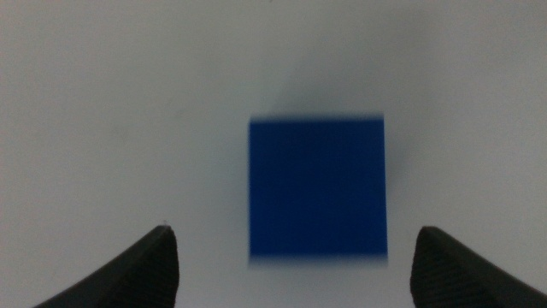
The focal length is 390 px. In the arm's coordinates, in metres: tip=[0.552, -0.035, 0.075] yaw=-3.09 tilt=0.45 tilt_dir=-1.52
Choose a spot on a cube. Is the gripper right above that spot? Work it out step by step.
Cube: at (318, 188)
Going straight down, the gripper lands at: (289, 251)
Error right in the picture ≈ 0.010 m
Error up in the picture ≈ 0.023 m
Picture right, in the arm's axes = (cos(yaw), sin(yaw)) = (cos(-3.09), sin(-3.09)) = (-0.999, -0.052)
Picture up, in the arm's axes = (-sin(yaw), cos(yaw)) = (0.052, -0.999)
Move = error right * picture right + error up * picture up = 0.010 * (-0.999, -0.052) + 0.023 * (0.052, -0.999) = (-0.009, -0.023) m
Target = tip + move = (0.552, -0.035) + (-0.009, -0.023) = (0.543, -0.058) m
Length of the move = sqrt((-0.009)^2 + (-0.023)^2) = 0.025 m
Lined up (within 0.02 m)? 0.025 >= 0.02, so no
